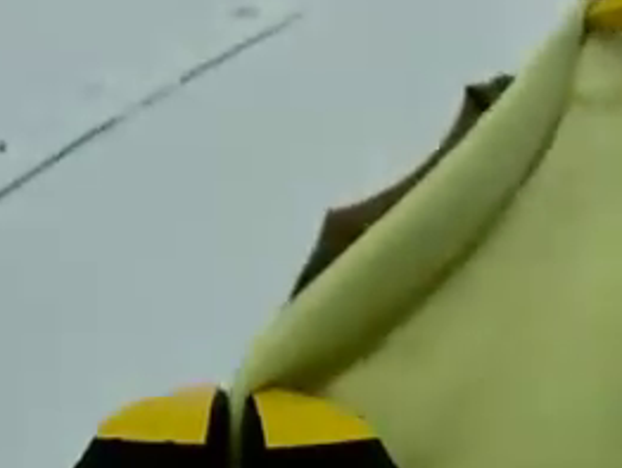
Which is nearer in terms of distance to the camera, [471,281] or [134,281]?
[471,281]

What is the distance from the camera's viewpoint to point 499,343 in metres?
0.164

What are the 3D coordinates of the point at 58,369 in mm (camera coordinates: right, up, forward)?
(-102, -59, 184)

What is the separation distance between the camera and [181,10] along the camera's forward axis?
0.355 meters

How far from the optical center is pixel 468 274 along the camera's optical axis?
18.0cm

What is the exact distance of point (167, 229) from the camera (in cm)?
22.6

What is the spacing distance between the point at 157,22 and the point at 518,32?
0.268 m

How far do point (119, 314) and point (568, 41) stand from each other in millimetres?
280

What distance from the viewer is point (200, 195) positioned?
0.779 ft

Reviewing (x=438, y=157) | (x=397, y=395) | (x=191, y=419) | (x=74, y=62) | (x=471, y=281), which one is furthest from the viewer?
(x=74, y=62)

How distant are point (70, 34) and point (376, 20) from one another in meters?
0.244

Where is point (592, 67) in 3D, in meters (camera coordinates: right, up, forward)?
(0.175, 0.093, 0.259)

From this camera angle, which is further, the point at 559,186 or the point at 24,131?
the point at 24,131

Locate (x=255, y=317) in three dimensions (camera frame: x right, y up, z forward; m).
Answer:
(-0.022, -0.033, 0.198)

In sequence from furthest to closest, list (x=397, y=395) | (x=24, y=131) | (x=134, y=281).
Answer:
(x=24, y=131), (x=134, y=281), (x=397, y=395)

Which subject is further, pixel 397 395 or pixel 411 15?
pixel 411 15

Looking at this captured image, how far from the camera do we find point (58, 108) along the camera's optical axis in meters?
0.288

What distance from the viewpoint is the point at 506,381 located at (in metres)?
0.157

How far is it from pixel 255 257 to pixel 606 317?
0.482ft

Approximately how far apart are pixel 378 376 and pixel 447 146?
134 millimetres

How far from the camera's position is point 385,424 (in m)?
0.152

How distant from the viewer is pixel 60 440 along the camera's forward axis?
6.48 inches

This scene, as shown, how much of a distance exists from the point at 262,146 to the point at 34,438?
0.177 meters
